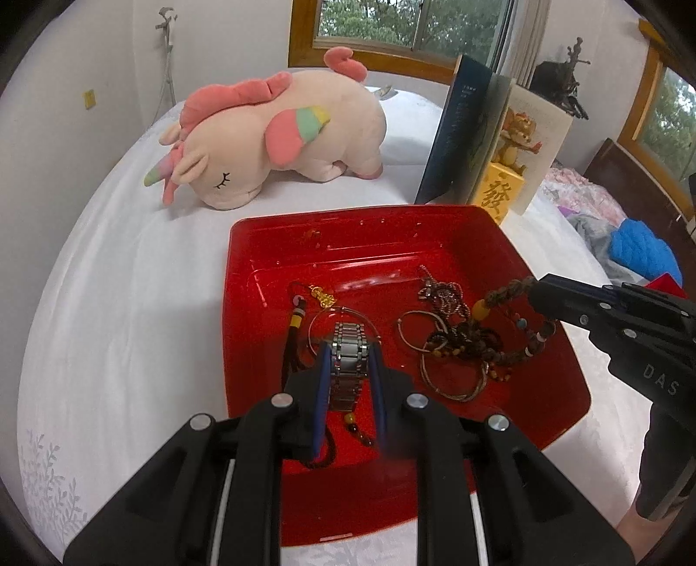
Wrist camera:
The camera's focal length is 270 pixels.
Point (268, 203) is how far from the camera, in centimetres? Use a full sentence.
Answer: Point (268, 203) appears at a camera distance of 32.0 centimetres.
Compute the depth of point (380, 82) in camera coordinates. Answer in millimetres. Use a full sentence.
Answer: From the lens, point (380, 82) is about 1367 millimetres away.
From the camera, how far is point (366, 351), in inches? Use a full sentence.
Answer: The z-distance from the camera to point (366, 351) is 4.6 inches.
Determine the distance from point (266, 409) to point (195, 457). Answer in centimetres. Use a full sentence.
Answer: Between point (266, 409) and point (195, 457), the distance is 2.8 centimetres.
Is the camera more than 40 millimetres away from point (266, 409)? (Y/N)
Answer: Y
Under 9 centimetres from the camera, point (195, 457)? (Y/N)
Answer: Y
